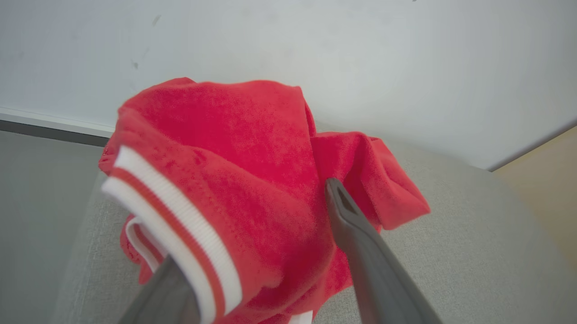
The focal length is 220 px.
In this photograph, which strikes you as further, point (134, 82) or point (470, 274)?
point (134, 82)

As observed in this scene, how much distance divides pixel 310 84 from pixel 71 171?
1.672ft

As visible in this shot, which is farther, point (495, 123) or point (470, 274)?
point (495, 123)

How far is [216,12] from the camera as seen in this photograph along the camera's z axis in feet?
1.023

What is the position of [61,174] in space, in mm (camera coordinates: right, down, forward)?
(-453, -9, 415)

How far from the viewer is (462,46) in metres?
0.362

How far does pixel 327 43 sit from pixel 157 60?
288 millimetres

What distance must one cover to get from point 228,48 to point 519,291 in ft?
1.851

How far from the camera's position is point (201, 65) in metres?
0.375

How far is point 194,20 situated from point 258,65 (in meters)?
0.114

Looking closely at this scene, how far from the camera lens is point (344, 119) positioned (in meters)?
0.492

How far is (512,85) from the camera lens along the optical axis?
0.424 m

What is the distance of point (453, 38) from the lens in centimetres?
35.1

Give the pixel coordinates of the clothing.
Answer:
(225,157)

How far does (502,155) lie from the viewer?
612 millimetres

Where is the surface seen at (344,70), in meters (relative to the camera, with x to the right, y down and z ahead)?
(0.101, -0.199, 0.395)

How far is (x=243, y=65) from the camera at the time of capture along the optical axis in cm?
38.0

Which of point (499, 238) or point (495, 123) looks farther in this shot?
point (495, 123)
